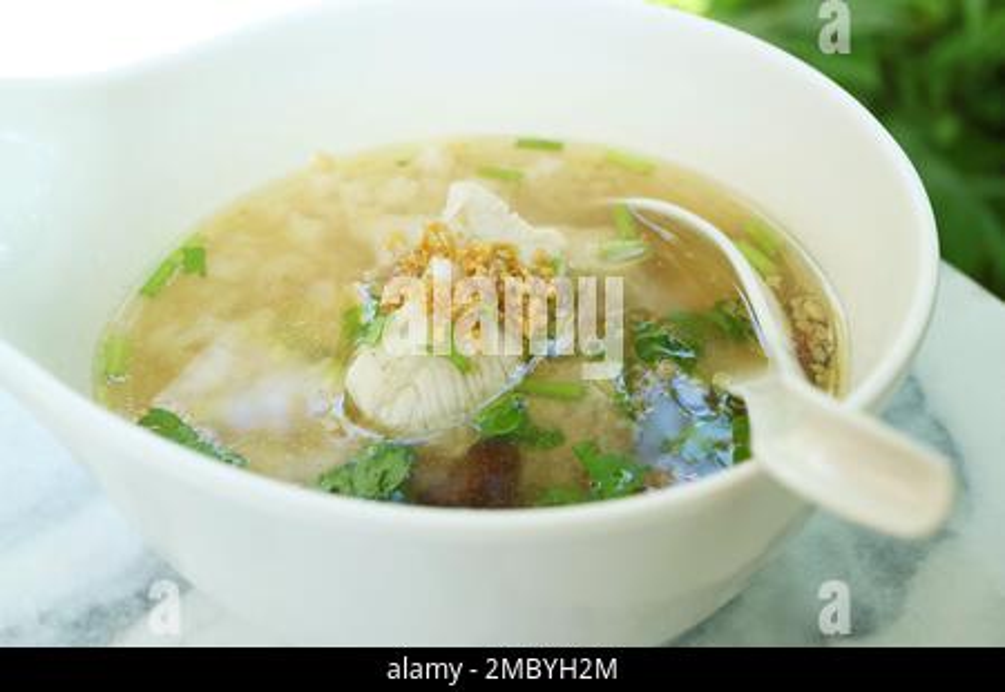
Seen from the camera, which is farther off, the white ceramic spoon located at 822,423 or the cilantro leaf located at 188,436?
The cilantro leaf
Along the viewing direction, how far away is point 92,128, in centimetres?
44.9 cm
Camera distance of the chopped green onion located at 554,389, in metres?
0.424 m
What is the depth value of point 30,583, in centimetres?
41.3 cm
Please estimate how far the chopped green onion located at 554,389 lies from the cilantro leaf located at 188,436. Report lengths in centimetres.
8.2 cm
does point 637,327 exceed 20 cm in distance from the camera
Yes
